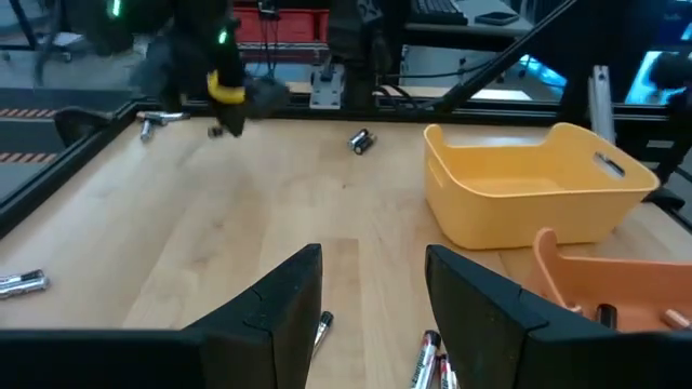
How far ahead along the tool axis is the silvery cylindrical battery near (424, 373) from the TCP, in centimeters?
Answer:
approximately 9.0 centimeters
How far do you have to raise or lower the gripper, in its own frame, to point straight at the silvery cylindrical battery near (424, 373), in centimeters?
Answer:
down 14.2 centimeters
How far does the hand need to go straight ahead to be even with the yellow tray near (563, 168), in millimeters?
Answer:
approximately 320 millimeters
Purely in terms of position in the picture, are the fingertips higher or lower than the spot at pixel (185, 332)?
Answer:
higher
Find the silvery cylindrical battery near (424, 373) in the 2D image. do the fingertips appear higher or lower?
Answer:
higher
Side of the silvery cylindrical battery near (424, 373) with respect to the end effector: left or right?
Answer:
right
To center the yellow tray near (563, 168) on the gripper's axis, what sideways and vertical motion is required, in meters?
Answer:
right 0.253 meters; down 0.056 meters
